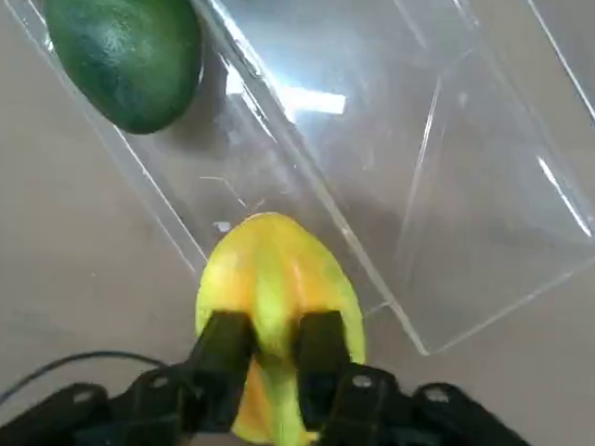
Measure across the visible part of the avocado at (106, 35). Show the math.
True span ≈ 5.6 cm
Endpoints: (50, 35), (201, 35)
Apparent span = 201 - 50 = 151 px
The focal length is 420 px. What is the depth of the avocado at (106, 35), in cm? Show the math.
Distance = focal length * true span / apparent span = 420 * 5.6 / 151 = 15.6 cm
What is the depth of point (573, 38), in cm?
22.9
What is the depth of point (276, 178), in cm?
24.2
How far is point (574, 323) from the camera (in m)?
0.250
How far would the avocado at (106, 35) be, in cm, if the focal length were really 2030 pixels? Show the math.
Distance = focal length * true span / apparent span = 2030 * 5.6 / 151 = 75.3 cm
